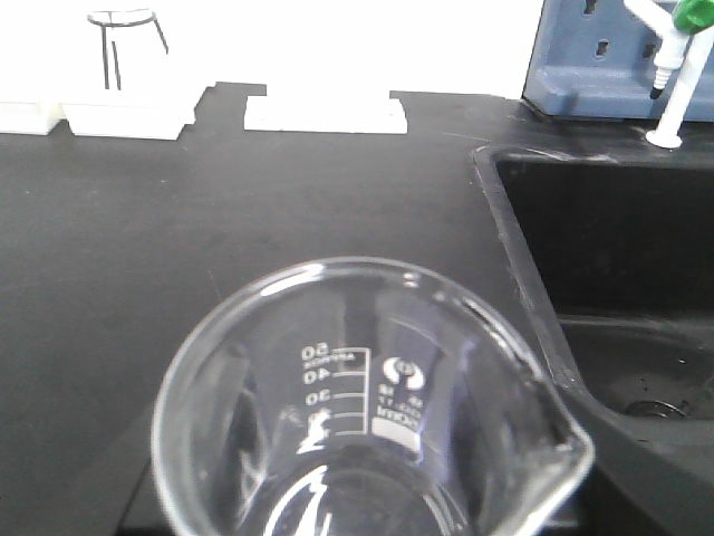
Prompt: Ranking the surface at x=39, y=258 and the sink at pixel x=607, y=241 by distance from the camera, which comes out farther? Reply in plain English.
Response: It's the sink at pixel x=607, y=241.

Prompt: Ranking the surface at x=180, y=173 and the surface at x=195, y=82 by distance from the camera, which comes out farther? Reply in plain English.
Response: It's the surface at x=195, y=82.

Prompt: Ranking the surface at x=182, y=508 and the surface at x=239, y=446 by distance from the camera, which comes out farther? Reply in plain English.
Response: It's the surface at x=239, y=446.

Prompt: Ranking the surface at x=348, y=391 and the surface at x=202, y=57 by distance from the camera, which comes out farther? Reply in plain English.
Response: It's the surface at x=202, y=57.

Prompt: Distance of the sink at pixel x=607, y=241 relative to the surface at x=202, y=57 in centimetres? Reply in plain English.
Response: approx 64.0 cm

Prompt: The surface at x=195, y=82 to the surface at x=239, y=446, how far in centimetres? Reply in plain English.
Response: ~74.9 cm

